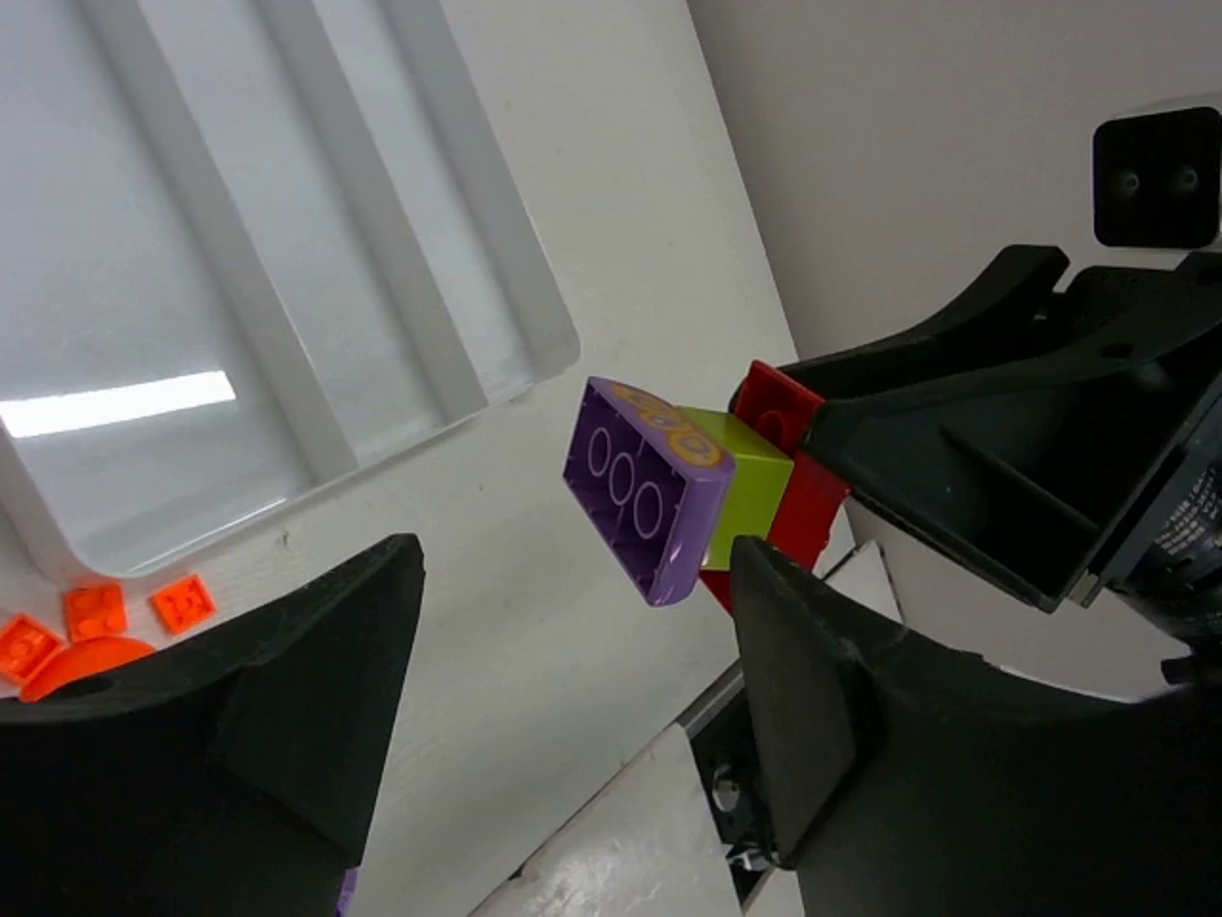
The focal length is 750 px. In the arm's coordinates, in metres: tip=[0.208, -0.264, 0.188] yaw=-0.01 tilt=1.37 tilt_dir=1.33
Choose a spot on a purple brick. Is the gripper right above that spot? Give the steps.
Purple brick: pixel (648, 488)
Going straight down, the gripper lands at: (208, 645)
Offset right in the image ≈ 0.022 m
Offset up in the image ≈ 0.019 m
Image right, in the arm's axes = (cos(yaw), sin(yaw)) = (cos(-0.01), sin(-0.01)) = (1.000, -0.010)
Image up, in the arm's axes = (-sin(yaw), cos(yaw)) = (0.010, 1.000)
Move = offset right · image right + offset up · image up = 0.022 · (1.000, -0.010) + 0.019 · (0.010, 1.000) = (0.022, 0.019) m
New position = tip + move = (0.208, -0.264) + (0.022, 0.019) = (0.230, -0.245) m
Distance to move = √(0.022² + 0.019²) = 0.029 m
Lined up (within 0.02 m)? 0.029 ≥ 0.02, so no
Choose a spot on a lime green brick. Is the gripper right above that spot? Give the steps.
Lime green brick: pixel (749, 501)
Going straight down, the gripper lands at: (208, 645)
Offset right in the image ≈ 0.044 m
Offset up in the image ≈ 0.018 m
Image right, in the arm's axes = (cos(yaw), sin(yaw)) = (cos(-0.01), sin(-0.01)) = (1.000, -0.010)
Image up, in the arm's axes = (-sin(yaw), cos(yaw)) = (0.010, 1.000)
Move = offset right · image right + offset up · image up = 0.044 · (1.000, -0.010) + 0.018 · (0.010, 1.000) = (0.044, 0.018) m
New position = tip + move = (0.208, -0.264) + (0.044, 0.018) = (0.252, -0.246) m
Distance to move = √(0.044² + 0.018²) = 0.048 m
Lined up (within 0.02 m)? 0.048 ≥ 0.02, so no
